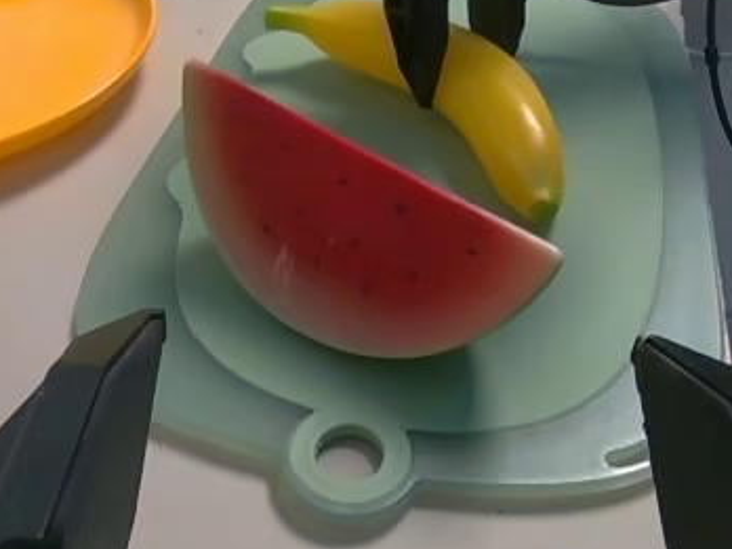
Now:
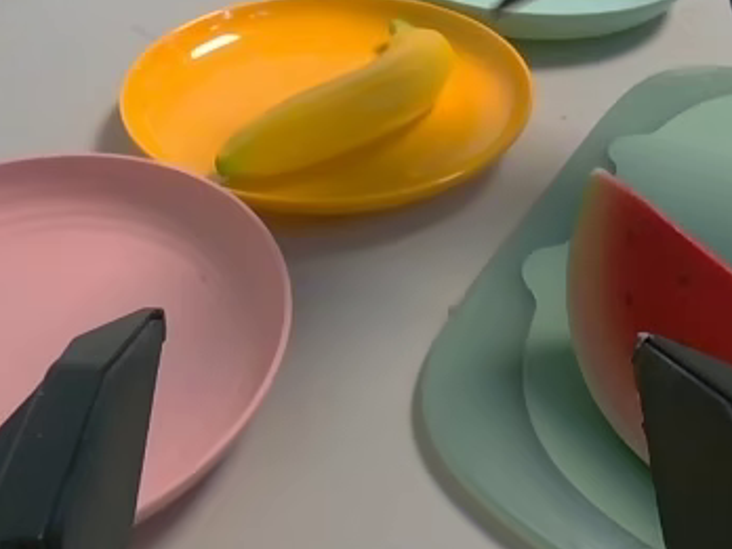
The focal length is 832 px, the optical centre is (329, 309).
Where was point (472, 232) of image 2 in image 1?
[117, 158]
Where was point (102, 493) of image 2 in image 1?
on the gripper
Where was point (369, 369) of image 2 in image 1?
[23, 316]
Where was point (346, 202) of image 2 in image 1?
out of view
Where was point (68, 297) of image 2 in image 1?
out of view
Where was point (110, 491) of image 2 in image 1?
on the gripper
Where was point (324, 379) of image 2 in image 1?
out of view
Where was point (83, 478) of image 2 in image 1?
on the gripper
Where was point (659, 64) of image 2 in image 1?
out of view
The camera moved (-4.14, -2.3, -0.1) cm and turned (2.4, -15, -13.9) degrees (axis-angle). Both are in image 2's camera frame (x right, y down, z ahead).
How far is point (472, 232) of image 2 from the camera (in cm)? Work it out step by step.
Same point in image 1: (117, 158)
Lens distortion: small
Corrected for the turn = (117, 158) rotated by (-2.4, 15, 13.9) degrees = (374, 178)
Disparity in x = 374 - 472 = -98 px
Pixels from centre = 374 - 329 = 45 px
Depth = (focal length * move right - pixels from centre * move ahead) / disparity = (832 * (-4.14) - 45 * (-0.1)) / (-98) = (-3444.48 - (-4.5)) / (-98) = -3439.98 / (-98) = 35.1 cm
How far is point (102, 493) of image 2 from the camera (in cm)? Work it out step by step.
Same point in image 1: it moves with the camera, so can't triangulate
Depth by eye: about 9.6 cm
